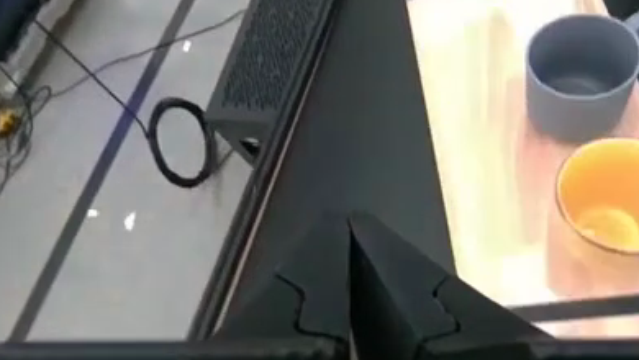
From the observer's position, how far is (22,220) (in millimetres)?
1996

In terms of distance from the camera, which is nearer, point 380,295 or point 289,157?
point 380,295

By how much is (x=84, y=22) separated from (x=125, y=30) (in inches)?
11.21

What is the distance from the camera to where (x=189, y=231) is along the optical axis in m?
1.736

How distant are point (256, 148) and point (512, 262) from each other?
72.6cm

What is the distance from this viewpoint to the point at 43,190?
79.90 inches

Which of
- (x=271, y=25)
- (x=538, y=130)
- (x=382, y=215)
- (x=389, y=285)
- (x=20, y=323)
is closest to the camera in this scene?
(x=389, y=285)

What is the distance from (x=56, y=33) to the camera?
244.4cm

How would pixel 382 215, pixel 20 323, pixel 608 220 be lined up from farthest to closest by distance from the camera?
pixel 20 323 > pixel 382 215 > pixel 608 220

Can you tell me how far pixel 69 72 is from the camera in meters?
2.285

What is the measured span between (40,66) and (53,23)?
222 millimetres

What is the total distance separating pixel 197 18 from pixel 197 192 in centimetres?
82.1

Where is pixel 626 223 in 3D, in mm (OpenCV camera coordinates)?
(246, 34, 437)

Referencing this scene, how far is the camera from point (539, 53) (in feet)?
1.554

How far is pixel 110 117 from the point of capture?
2.085 meters

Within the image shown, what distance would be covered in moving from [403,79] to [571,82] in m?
0.196

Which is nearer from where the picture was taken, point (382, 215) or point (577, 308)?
point (577, 308)

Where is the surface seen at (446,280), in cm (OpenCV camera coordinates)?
(1.7, 1.4, 7.5)

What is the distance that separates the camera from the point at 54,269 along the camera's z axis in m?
1.845

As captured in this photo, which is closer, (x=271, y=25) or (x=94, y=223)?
(x=271, y=25)

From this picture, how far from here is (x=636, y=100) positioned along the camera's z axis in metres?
0.505

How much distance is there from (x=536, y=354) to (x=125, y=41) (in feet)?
8.071

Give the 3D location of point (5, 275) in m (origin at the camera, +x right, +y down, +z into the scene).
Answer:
(-1.149, 0.350, 1.907)
